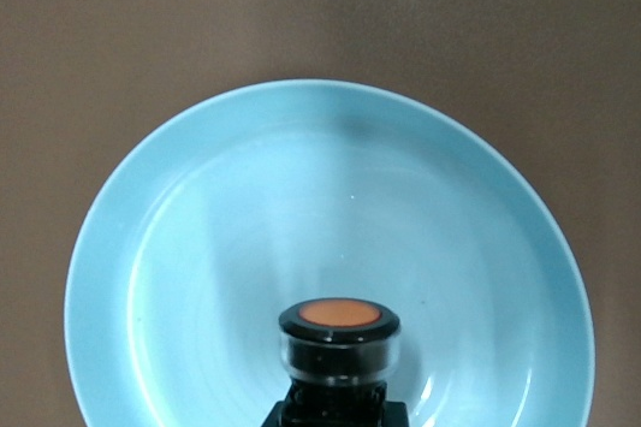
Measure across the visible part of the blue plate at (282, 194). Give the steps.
Real size ~ 17.6 cm
Opposite edges: (70, 271), (584, 291)
Size in pixels = sqrt((584 - 70)**2 + (291 - 271)**2) = 514 px
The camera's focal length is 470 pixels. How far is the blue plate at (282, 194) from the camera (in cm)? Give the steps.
Depth = focal length * real size / size in pixels = 470 * 17.6 / 514 = 16.1 cm
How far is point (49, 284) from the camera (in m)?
0.19
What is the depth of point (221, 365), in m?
0.18
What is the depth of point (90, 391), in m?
0.18
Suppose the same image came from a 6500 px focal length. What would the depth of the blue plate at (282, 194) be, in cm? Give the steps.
Depth = focal length * real size / size in pixels = 6500 * 17.6 / 514 = 222.6 cm
